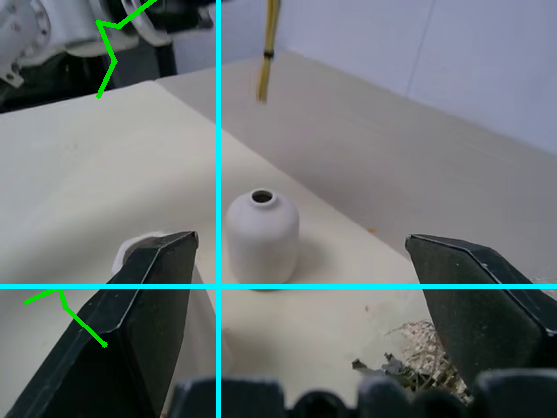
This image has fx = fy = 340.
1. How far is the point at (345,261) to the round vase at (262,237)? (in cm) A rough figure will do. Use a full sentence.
Measured in 3D, the distance from the point at (345,261) to the round vase at (262,237) is 13 centimeters.
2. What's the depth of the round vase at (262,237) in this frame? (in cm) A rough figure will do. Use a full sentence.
In camera coordinates, the round vase at (262,237) has a depth of 31 centimeters.
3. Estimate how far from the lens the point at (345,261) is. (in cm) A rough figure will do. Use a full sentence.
The range from the camera to the point at (345,261) is 39 centimeters.
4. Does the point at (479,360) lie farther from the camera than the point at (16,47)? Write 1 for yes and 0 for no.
0
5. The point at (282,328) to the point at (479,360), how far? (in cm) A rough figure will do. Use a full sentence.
A string stretched from the point at (282,328) to the point at (479,360) would measure 27 centimeters.
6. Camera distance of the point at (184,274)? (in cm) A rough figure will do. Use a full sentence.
The distance between the camera and the point at (184,274) comes out to 9 centimeters.
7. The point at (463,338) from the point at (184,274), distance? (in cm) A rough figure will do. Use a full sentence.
Between the point at (463,338) and the point at (184,274), the distance is 7 centimeters.
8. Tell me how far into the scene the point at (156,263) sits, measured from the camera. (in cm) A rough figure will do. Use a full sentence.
The distance from the camera to the point at (156,263) is 7 centimeters.
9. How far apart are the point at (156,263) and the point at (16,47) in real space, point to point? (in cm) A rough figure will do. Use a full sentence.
Between the point at (156,263) and the point at (16,47), the distance is 27 centimeters.
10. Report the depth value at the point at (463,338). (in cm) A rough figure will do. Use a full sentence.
Seen from the camera, the point at (463,338) lies at a depth of 8 centimeters.
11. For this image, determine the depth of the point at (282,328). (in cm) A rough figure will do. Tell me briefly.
The scene depth at the point at (282,328) is 32 centimeters.
